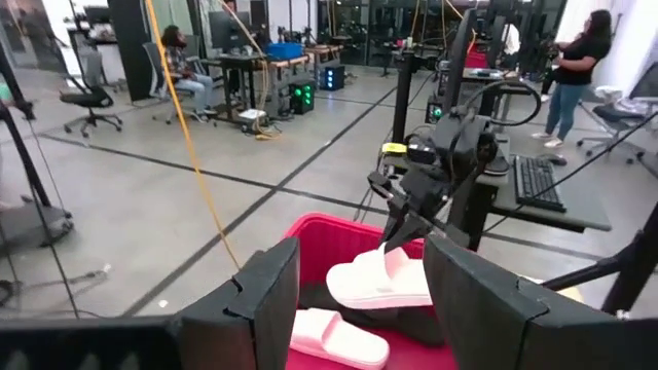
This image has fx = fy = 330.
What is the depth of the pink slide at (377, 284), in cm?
51.2
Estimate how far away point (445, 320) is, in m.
0.09
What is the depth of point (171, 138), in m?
4.17
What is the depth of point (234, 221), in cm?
265.2
